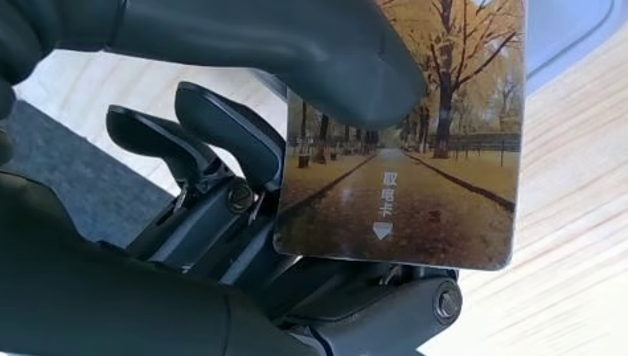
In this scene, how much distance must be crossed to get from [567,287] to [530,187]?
0.189 ft

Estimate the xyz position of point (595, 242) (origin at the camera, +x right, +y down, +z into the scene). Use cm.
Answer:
(10.7, 2.5, 20.2)

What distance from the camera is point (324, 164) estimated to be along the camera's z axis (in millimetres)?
130

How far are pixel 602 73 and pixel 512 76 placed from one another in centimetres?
6.9

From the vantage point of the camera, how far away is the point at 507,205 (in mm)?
115

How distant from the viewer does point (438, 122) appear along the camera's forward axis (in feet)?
0.39

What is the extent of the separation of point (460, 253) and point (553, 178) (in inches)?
3.37

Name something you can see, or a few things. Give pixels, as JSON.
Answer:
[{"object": "hotel key card", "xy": [429, 76]}]

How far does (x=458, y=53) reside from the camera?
4.50 inches

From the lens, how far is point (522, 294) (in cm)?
22.5

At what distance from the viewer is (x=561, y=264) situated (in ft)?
0.69

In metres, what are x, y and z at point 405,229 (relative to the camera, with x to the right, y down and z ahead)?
(0.020, 0.011, 0.124)

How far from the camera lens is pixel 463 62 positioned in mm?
114

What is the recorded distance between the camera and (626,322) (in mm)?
227
